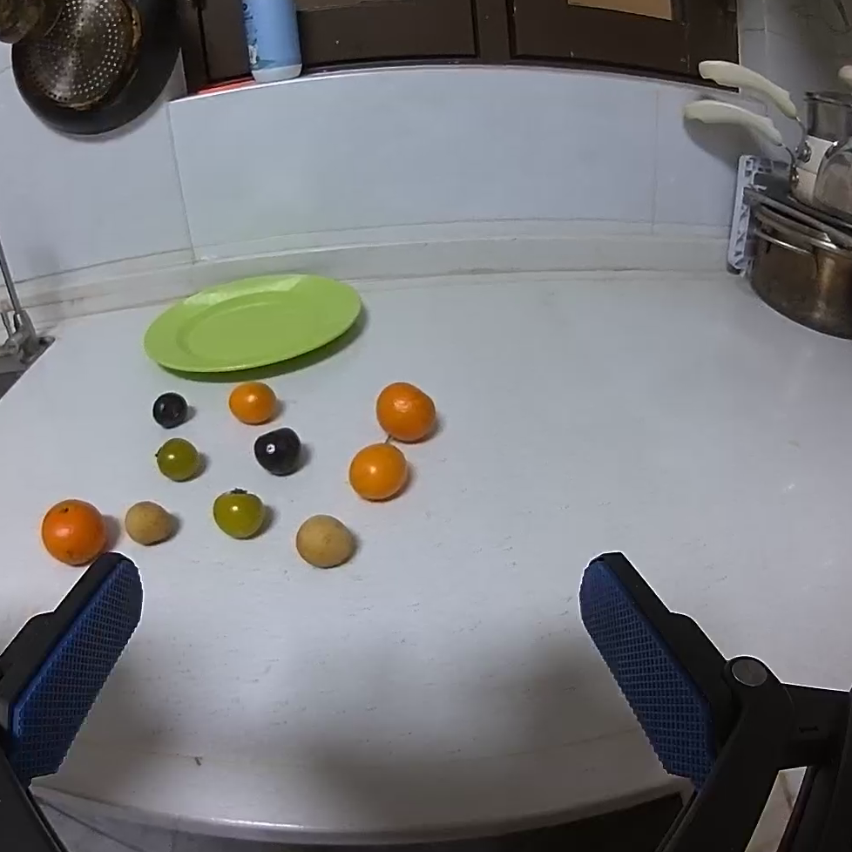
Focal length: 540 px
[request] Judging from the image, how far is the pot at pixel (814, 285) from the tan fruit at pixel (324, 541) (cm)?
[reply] Roughly 59.2 centimetres.
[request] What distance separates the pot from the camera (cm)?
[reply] Roughly 43.4 centimetres.
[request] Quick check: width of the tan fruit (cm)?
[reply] Roughly 3.1 centimetres.
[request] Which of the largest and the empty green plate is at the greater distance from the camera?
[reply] The empty green plate.
